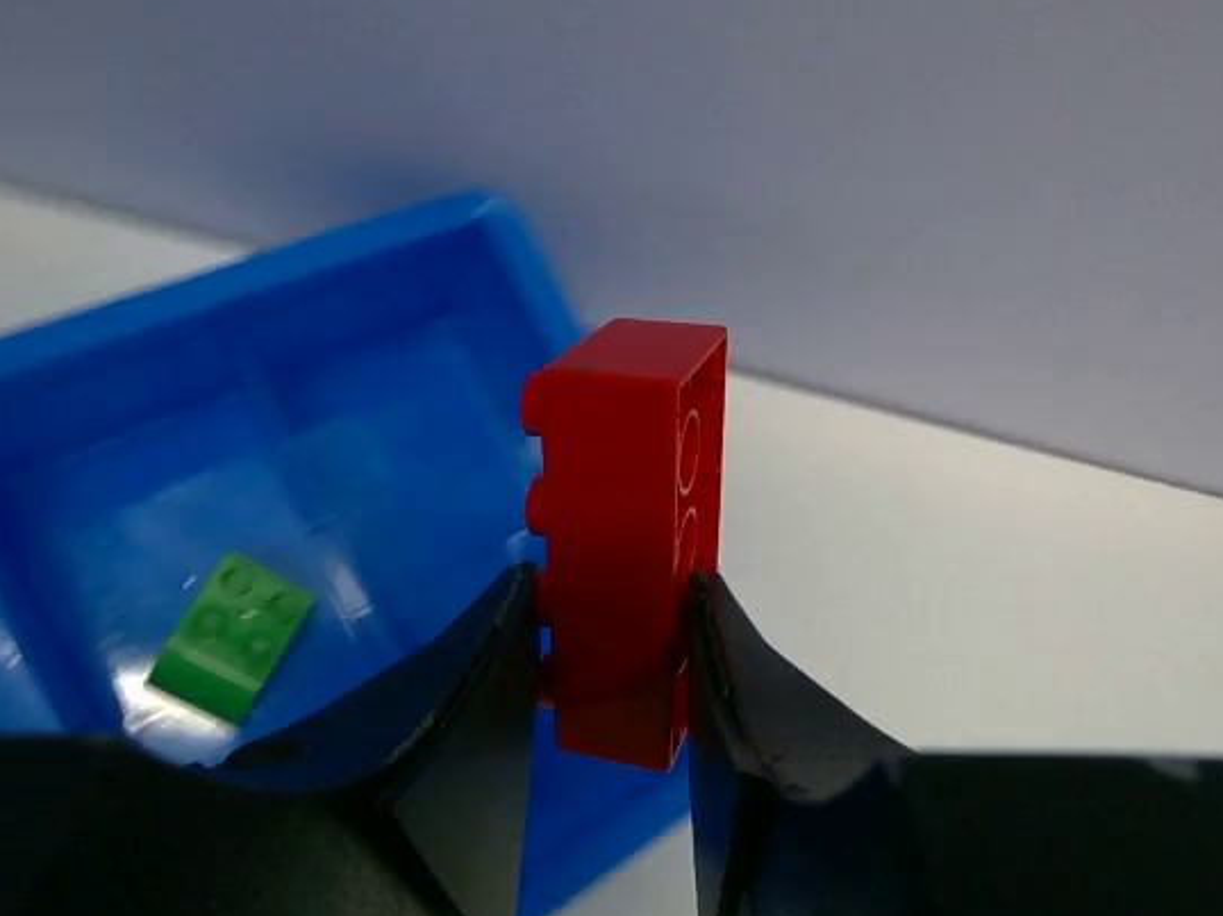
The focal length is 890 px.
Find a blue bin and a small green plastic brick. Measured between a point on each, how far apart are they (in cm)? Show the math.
Blue bin: pixel (301, 405), depth ≈ 31.6 cm
Small green plastic brick: pixel (230, 642), depth ≈ 27.5 cm
Offset in the image plane ≈ 7.7 cm
Depth offset = 31.6 - 27.5 = 4.1 cm
Total distance = √(offset in the image plane² + depth offset²) = √(7.7² + 4.1²) = 8.7 cm
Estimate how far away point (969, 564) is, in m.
0.413
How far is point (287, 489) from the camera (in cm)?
30.9
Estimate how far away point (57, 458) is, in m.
0.284
